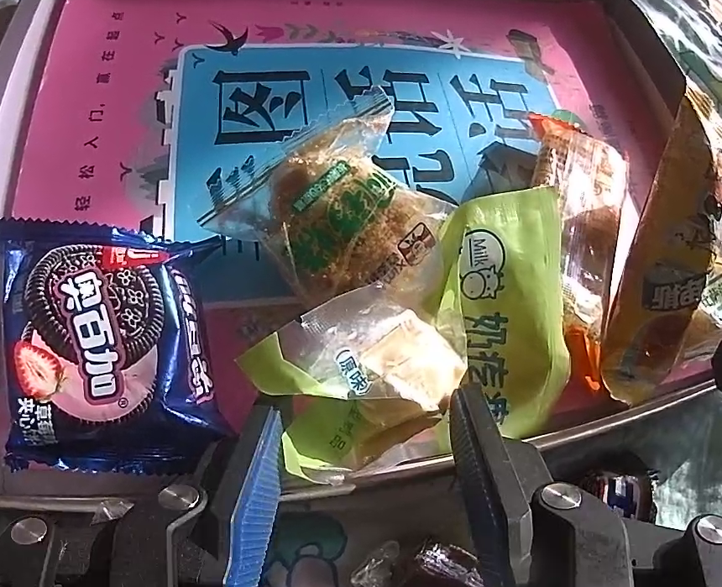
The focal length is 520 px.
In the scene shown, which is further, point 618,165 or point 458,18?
point 458,18

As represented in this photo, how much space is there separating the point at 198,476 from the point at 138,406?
0.035m

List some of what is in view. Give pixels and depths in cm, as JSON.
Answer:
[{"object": "blue Oreo packet", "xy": [102, 346], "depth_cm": 11.7}, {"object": "dark wrapped candy", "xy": [436, 584], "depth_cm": 12.3}, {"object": "green milk-candy packet", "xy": [504, 311], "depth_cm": 13.3}]

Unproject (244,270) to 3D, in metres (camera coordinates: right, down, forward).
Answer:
(-0.036, -0.007, 0.157)

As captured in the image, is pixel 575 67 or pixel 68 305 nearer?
pixel 68 305

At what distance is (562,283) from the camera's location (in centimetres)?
14.6

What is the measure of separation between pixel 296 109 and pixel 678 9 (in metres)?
0.348

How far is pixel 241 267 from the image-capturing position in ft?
0.517

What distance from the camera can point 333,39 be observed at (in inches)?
7.95

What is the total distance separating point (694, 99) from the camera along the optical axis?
144 mm

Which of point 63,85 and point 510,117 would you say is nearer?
point 63,85

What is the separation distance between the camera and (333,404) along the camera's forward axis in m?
0.115

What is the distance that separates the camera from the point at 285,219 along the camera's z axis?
0.133 metres

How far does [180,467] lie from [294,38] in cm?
17.2

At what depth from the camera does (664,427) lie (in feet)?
0.526

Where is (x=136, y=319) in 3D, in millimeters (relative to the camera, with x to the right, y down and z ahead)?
(-56, 7, 121)

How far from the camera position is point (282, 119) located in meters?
0.182
